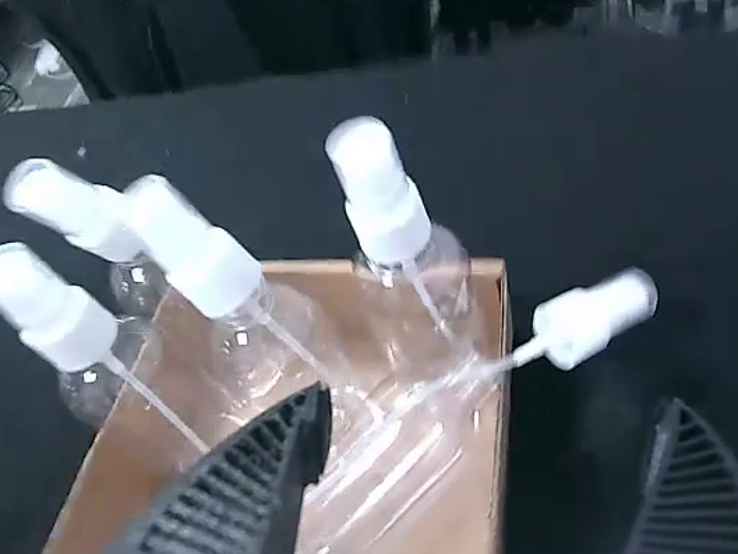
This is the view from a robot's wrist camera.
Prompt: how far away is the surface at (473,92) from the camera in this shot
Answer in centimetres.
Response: About 33.8 centimetres.

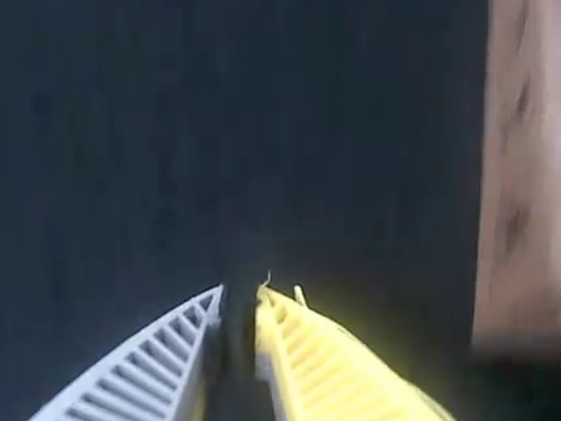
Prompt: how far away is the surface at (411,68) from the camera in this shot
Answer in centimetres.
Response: About 18.5 centimetres.

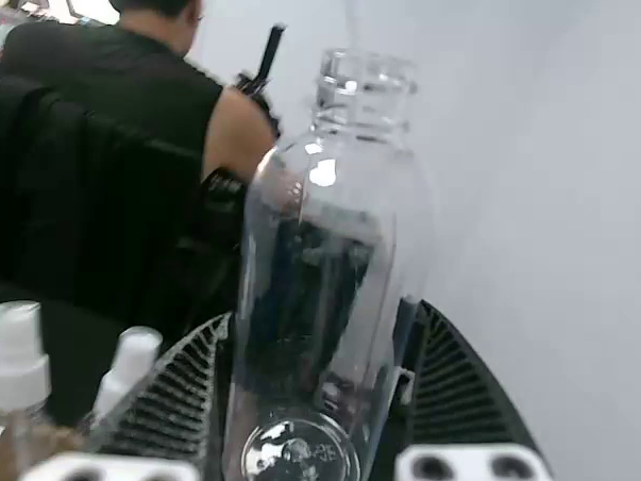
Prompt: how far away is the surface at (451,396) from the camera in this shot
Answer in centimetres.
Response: About 9.4 centimetres.

